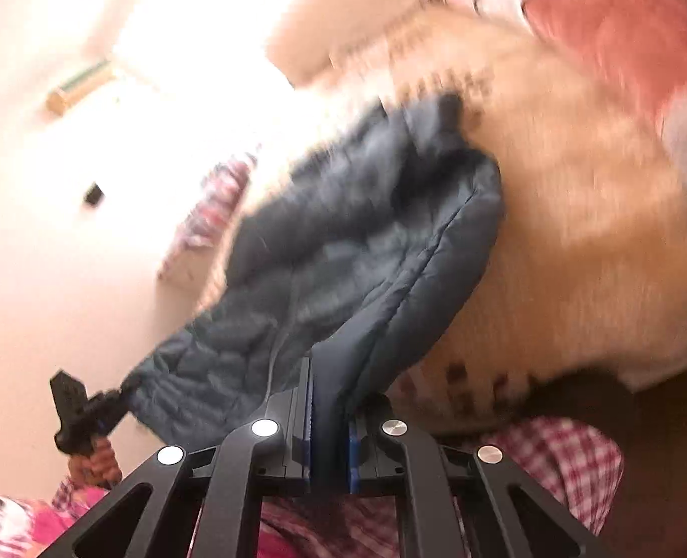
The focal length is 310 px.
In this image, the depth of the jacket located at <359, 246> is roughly 34 cm.
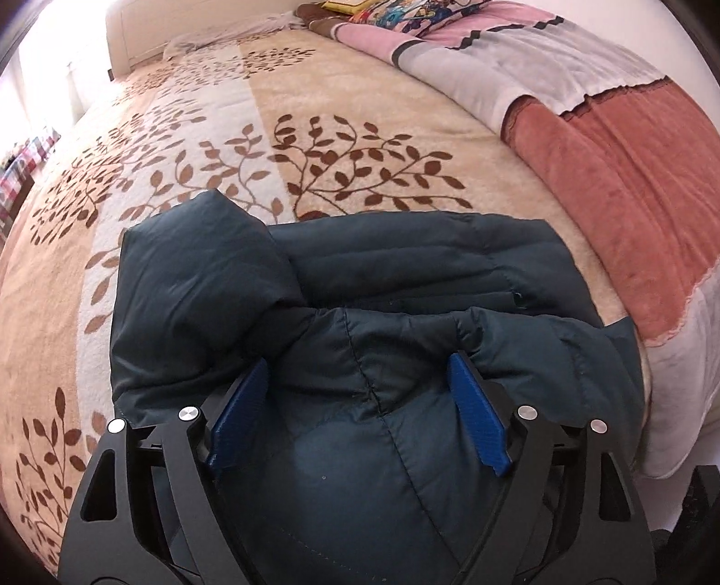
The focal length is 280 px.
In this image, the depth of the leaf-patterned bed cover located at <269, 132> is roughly 30 cm.
